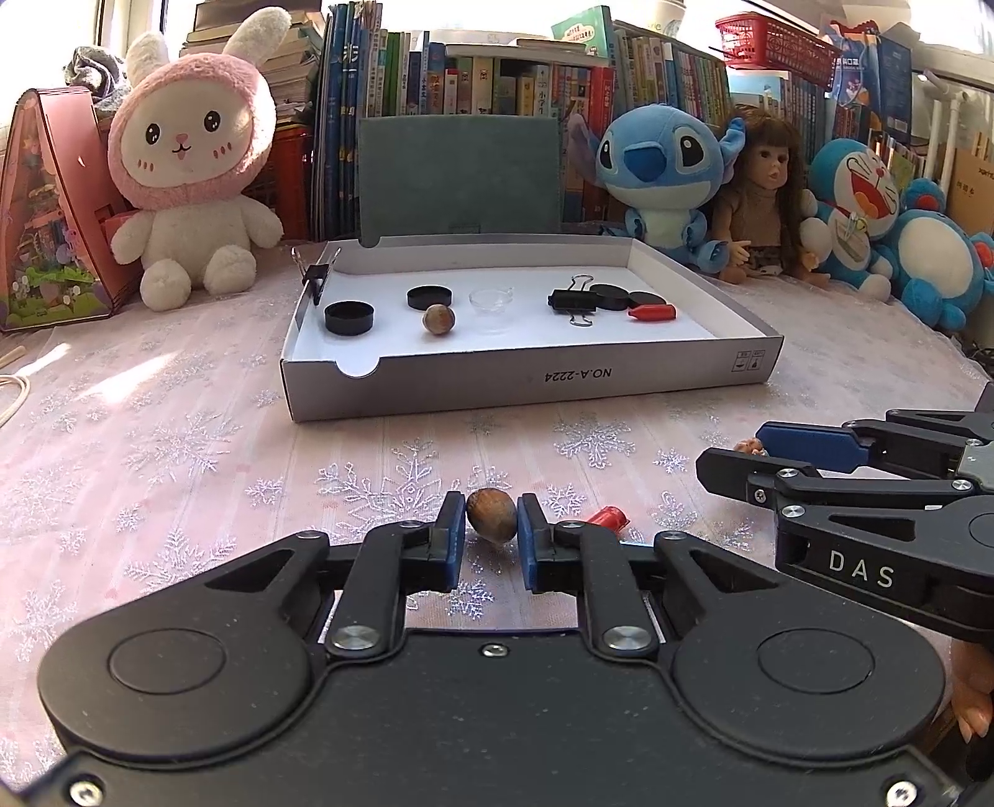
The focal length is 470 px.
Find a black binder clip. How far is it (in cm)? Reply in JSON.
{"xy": [574, 301], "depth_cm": 33.6}
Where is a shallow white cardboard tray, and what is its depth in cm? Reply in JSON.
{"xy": [526, 354], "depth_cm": 22.3}
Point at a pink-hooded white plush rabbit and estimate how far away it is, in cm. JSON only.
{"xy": [191, 135], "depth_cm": 28.0}
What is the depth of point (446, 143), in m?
0.43
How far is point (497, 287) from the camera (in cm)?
38.0
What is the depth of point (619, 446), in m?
0.22
